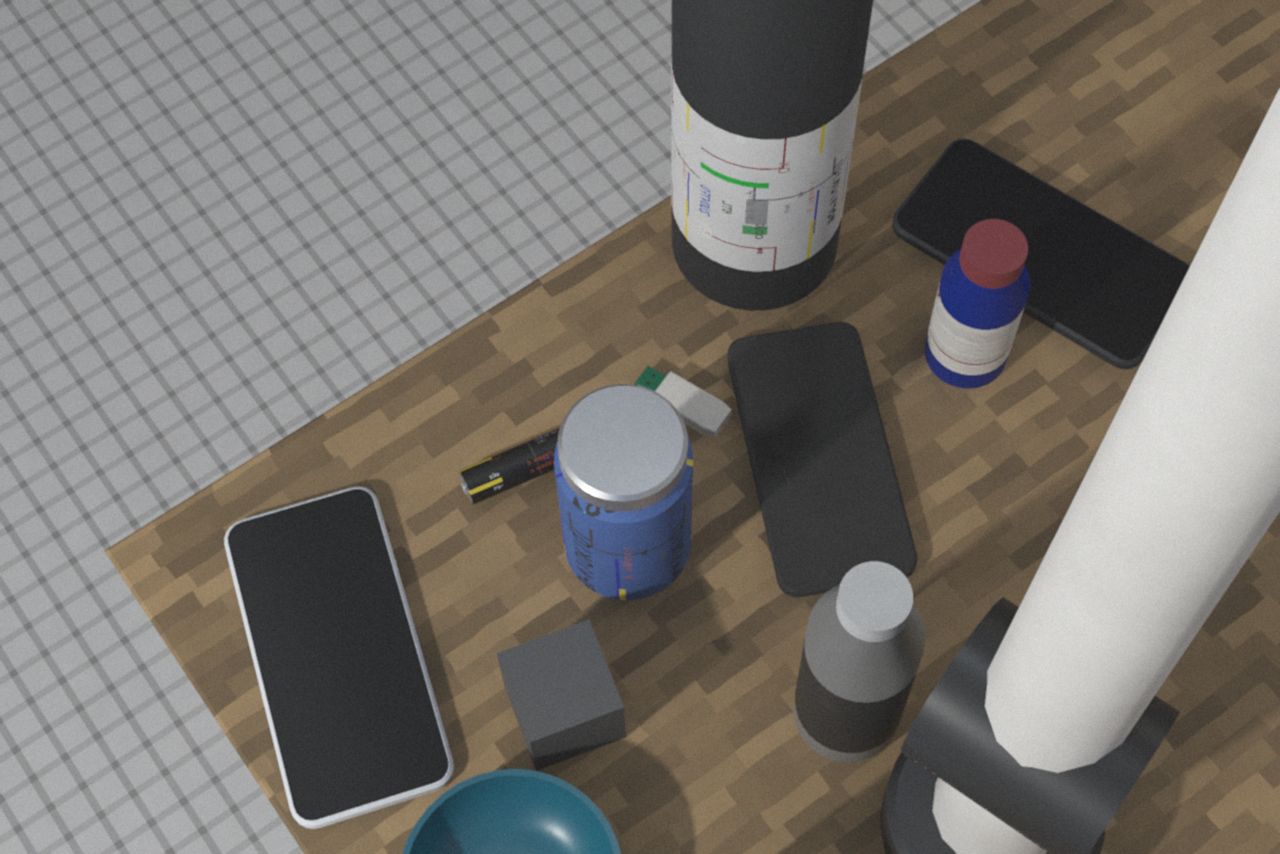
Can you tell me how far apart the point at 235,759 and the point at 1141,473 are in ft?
4.697

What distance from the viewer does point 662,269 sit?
1036mm

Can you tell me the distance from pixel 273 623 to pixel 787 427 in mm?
269

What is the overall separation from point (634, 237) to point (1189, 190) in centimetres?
29.7

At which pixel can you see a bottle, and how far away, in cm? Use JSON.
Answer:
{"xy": [858, 663], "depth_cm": 81.5}

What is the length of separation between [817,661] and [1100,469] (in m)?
0.245

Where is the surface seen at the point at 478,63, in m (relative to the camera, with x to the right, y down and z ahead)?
(-0.182, -0.410, 2.230)

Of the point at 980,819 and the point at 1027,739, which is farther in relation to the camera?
the point at 980,819

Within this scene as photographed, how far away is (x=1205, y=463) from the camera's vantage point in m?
0.559

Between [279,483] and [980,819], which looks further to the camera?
[279,483]

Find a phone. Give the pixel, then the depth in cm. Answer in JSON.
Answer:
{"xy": [1067, 255], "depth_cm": 102.6}

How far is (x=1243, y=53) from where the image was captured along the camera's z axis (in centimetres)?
109.2

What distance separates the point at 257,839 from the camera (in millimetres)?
1842

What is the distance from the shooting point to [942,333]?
0.970 meters

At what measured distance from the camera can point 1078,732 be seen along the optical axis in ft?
2.315

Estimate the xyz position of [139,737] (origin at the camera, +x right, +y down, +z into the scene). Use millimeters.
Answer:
(-478, 297, 1887)

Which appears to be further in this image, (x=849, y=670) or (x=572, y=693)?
(x=572, y=693)

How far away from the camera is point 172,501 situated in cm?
199.6

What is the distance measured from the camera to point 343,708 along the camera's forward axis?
0.923 meters
